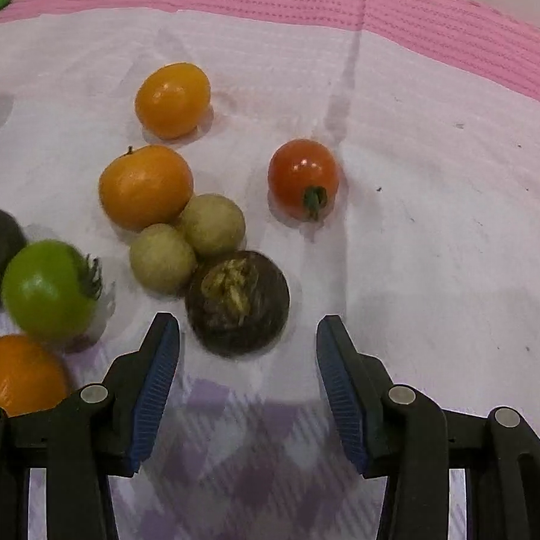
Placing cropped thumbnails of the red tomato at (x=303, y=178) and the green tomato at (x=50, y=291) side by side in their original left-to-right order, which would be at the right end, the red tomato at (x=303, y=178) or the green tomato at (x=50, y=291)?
the red tomato

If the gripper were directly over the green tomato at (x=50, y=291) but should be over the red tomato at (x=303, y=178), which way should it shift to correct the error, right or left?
right

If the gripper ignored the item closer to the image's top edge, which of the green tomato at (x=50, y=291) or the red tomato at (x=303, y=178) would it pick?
the green tomato

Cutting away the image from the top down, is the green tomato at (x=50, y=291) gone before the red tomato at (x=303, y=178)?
no

